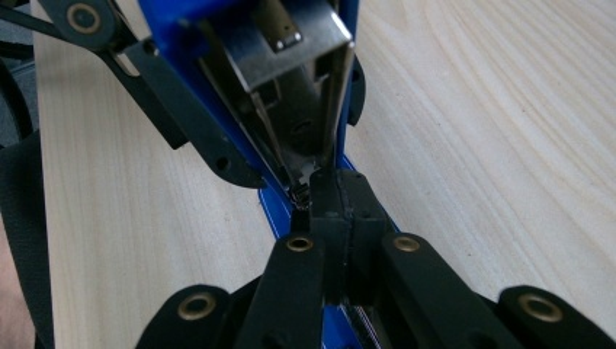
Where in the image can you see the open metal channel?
(291, 66)

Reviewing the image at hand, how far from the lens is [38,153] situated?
0.669 ft

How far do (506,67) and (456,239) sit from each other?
4.10 inches

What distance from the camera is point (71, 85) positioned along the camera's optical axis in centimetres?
21.4

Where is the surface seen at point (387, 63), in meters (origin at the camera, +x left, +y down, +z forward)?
(-0.047, -0.066, 0.188)

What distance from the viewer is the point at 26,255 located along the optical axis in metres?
0.182

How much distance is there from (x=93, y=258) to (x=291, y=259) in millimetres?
153

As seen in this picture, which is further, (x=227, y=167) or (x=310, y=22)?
(x=227, y=167)

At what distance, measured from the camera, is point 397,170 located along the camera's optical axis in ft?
0.535

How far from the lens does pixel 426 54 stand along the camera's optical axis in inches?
7.35

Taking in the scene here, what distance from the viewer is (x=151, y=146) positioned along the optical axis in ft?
0.616

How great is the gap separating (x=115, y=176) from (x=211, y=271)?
0.084 metres

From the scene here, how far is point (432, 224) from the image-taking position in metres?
0.152

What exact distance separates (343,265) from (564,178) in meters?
0.137

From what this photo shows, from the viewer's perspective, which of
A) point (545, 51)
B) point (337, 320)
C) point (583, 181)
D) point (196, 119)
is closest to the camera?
point (196, 119)

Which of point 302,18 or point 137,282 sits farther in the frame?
point 137,282

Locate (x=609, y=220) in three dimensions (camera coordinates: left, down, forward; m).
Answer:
(-0.137, 0.021, 0.143)

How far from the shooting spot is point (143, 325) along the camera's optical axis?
15.2 centimetres
